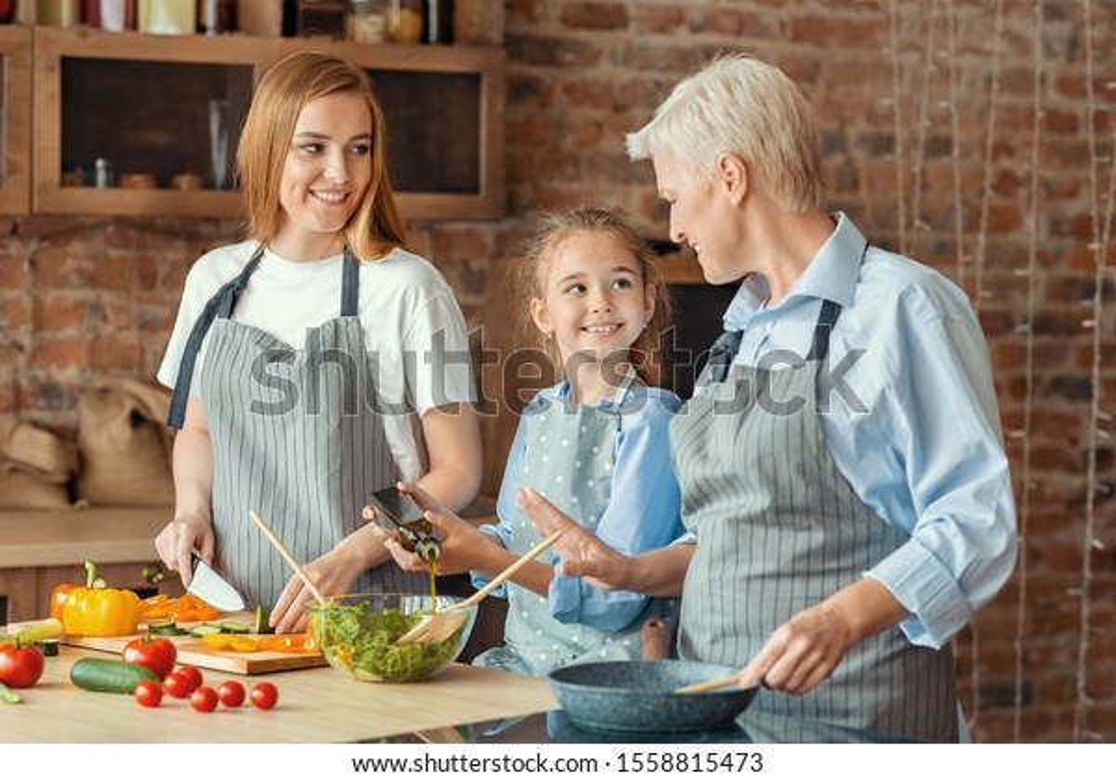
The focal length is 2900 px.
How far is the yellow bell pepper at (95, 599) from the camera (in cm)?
408.8
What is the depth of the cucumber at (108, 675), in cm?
353.4
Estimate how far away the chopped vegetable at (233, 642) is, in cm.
389.2
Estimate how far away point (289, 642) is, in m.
3.884
